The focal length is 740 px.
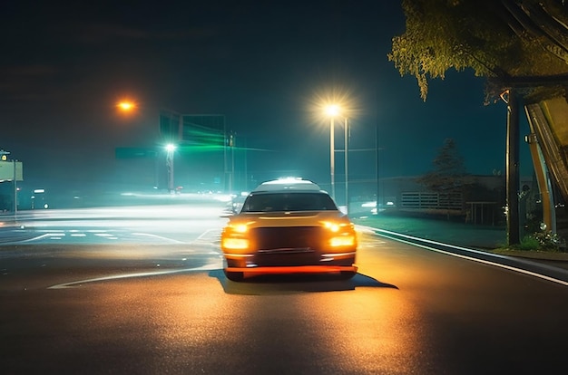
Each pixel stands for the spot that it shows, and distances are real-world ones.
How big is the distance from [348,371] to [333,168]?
35054mm

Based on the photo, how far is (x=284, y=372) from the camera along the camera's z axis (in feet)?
22.2

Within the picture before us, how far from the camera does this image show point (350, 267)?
1223 cm

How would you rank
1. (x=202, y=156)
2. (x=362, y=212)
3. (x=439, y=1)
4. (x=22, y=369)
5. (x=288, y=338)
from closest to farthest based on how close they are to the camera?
(x=22, y=369), (x=288, y=338), (x=439, y=1), (x=362, y=212), (x=202, y=156)

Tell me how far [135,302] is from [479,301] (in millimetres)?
5100

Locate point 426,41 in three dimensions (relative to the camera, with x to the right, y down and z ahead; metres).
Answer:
(3.11, -3.21, 16.25)

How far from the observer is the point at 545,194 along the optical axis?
20125 mm

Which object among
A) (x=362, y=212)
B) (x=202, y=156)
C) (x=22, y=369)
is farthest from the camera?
(x=202, y=156)

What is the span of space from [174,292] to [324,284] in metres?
2.51

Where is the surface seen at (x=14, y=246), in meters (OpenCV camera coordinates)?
(-8.07, 1.78, 22.28)

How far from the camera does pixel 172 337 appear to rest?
27.6 ft

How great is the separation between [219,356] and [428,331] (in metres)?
2.67

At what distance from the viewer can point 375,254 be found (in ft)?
62.5

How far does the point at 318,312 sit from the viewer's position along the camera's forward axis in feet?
32.5

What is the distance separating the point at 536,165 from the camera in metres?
21.3

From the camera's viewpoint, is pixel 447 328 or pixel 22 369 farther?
pixel 447 328

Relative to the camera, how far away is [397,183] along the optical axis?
71625 mm

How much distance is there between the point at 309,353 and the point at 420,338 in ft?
4.82

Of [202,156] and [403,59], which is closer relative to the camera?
[403,59]

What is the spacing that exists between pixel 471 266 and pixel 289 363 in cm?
980

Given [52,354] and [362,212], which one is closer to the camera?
[52,354]

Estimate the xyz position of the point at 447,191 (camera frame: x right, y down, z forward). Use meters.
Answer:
(9.62, 0.24, 43.62)

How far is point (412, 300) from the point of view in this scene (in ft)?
36.3
